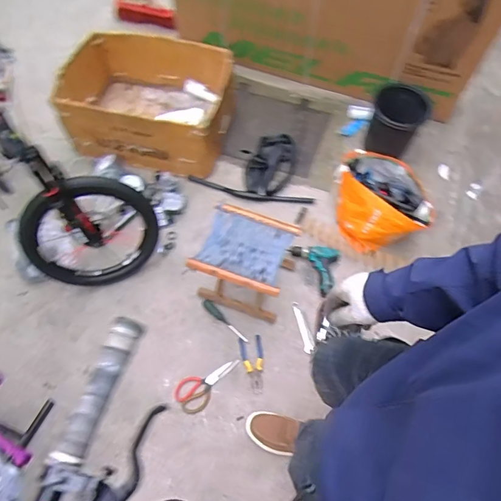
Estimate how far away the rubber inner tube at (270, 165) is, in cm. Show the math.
Opposite edges: (270, 135), (270, 196)
True size: about 26.3 cm
Size in pixels = 196 - 135 = 61 px
Focal length: about 400 px
Distance from the camera = focal length * true size / size in pixels = 400 * 26.3 / 61 = 172.5 cm
